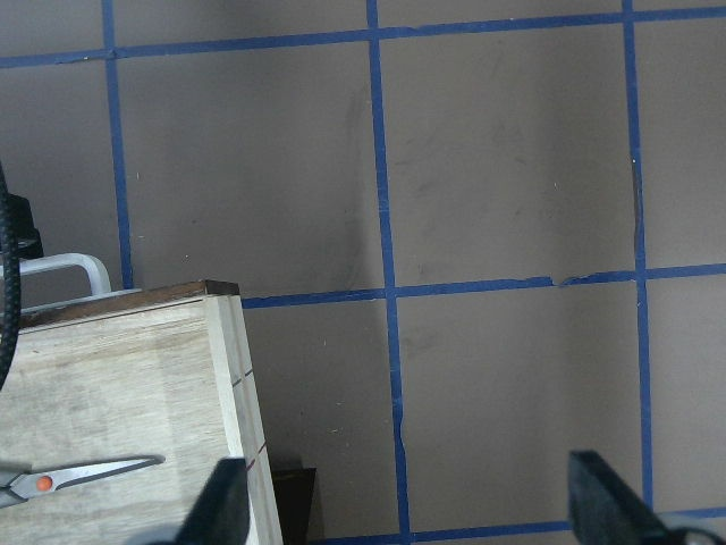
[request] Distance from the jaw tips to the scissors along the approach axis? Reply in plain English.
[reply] Close to 0.191 m.
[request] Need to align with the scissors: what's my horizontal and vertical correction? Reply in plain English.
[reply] Correction is 0.255 m to the left and 0.109 m down.
